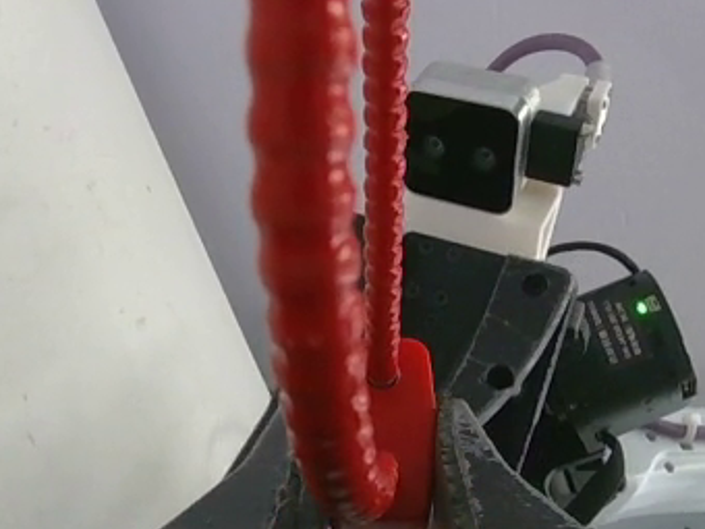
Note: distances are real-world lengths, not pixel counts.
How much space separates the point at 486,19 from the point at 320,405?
695 mm

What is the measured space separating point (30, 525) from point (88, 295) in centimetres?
16.5

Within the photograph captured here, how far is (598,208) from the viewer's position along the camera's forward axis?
2.484 ft

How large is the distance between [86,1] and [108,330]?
310mm

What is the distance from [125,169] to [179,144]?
143 millimetres

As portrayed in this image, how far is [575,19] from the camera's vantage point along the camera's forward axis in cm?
71.5

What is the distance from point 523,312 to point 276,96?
0.196 m

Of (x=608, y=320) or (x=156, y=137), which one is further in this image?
(x=156, y=137)

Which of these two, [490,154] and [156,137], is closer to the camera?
[490,154]

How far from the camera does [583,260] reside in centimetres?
76.9

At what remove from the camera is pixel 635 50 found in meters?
0.719

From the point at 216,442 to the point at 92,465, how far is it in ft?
0.609

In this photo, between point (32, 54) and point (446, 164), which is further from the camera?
point (32, 54)

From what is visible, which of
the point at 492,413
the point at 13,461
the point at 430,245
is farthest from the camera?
the point at 13,461

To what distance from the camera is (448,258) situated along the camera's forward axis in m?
0.264

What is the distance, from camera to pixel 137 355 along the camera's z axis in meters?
0.520

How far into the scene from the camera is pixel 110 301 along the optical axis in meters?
0.509

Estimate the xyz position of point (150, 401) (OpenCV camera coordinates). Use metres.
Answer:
(-0.127, 0.087, 0.513)

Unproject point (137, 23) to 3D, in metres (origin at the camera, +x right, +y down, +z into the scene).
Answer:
(-0.186, -0.208, 0.727)

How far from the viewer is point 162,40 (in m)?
0.732

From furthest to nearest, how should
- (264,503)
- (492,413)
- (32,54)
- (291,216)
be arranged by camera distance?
(32,54) > (492,413) > (264,503) > (291,216)

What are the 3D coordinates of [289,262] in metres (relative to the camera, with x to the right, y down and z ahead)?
(-0.005, 0.000, 0.065)

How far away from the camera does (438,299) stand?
0.253 metres
